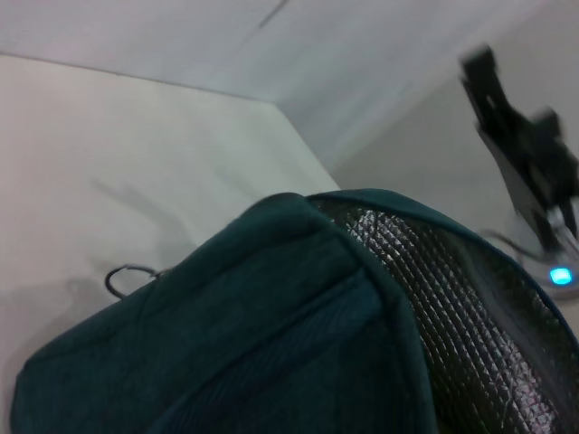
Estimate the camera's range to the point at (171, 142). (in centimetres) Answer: 52.5
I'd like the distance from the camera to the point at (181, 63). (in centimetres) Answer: 56.7
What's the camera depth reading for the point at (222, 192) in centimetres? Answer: 54.4
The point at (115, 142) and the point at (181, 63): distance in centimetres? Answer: 15.3
